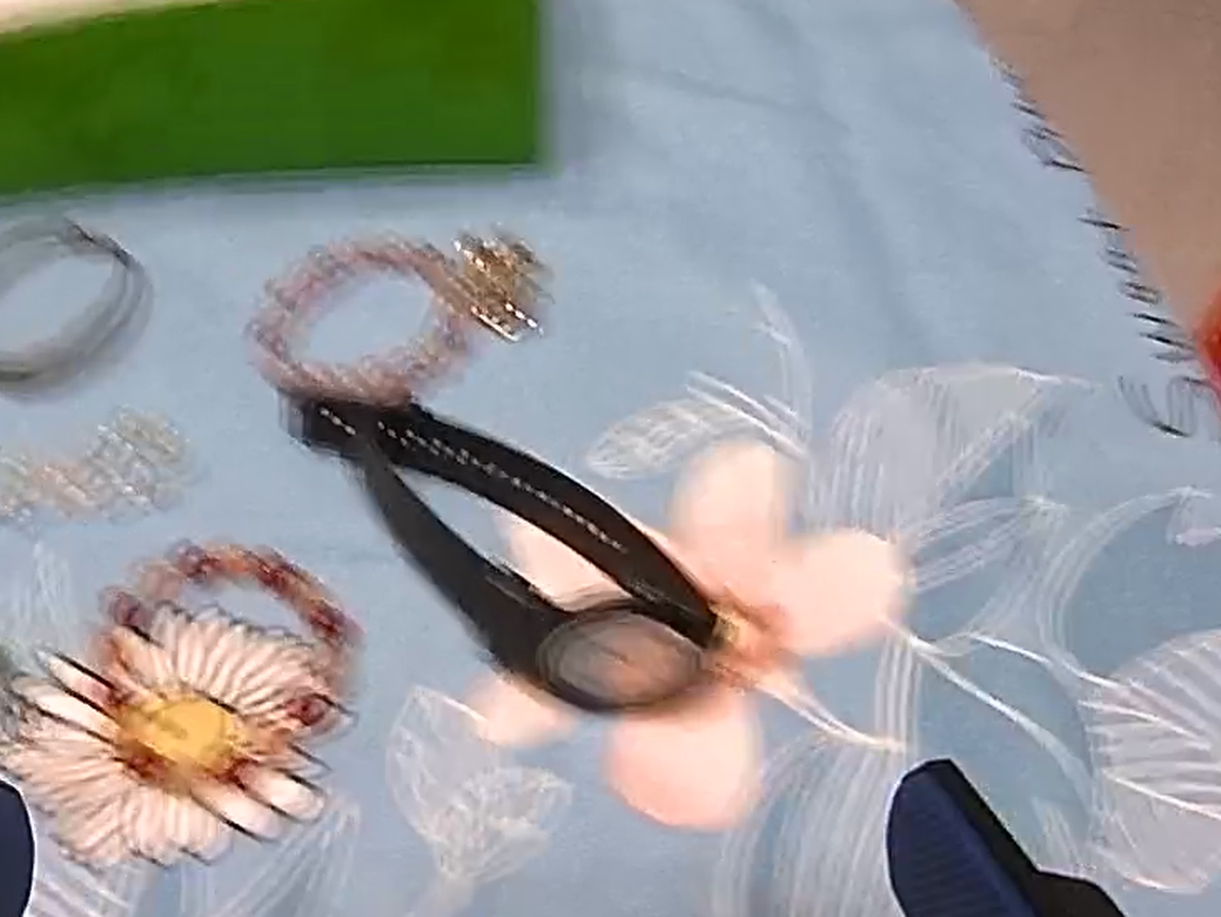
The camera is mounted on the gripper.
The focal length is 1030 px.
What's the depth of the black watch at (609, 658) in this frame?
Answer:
19.7 centimeters.
